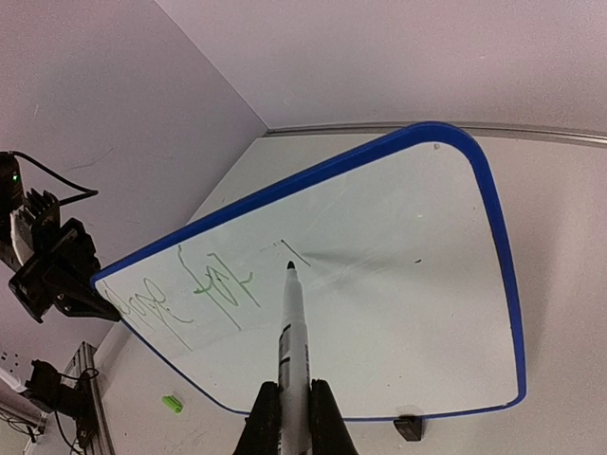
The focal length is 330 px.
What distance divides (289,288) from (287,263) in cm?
2.4

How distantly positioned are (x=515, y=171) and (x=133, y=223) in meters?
0.74

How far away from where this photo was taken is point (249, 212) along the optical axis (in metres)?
0.14

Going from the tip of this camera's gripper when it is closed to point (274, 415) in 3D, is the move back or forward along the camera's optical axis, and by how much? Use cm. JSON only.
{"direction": "back", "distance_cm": 2.0}

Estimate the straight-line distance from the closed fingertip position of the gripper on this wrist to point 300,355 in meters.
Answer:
0.01

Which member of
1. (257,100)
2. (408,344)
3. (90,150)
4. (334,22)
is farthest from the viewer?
(257,100)

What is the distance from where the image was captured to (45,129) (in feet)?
1.77

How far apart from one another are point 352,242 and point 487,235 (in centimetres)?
5.6

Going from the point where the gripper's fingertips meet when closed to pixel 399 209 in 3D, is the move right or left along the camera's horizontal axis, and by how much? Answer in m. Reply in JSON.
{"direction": "right", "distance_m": 0.037}

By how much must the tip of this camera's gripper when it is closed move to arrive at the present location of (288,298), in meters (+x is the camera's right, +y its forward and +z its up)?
(-0.005, 0.033, 0.024)

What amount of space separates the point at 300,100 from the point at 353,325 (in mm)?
589

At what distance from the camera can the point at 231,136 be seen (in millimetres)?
807

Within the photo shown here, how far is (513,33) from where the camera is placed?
26.7 centimetres

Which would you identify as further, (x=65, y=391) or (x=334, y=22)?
(x=65, y=391)

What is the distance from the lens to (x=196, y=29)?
636 mm

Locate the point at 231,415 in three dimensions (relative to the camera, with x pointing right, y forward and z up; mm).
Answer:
(-78, 343, -223)

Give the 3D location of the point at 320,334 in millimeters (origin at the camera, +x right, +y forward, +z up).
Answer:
(13, 182, -60)

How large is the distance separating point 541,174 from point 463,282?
10.41 inches

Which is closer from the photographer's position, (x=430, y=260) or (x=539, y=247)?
(x=430, y=260)

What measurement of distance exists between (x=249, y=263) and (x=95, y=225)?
64.9cm

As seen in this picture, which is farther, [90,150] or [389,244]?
[90,150]

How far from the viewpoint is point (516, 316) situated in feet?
0.44

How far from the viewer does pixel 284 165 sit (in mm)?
649

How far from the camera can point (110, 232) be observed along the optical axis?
0.67 meters

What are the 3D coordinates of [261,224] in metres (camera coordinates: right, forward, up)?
(-0.016, 0.145, 0.002)

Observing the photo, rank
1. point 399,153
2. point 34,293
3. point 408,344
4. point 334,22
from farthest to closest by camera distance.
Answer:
point 334,22 > point 34,293 > point 408,344 > point 399,153

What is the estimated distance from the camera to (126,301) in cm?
23.8
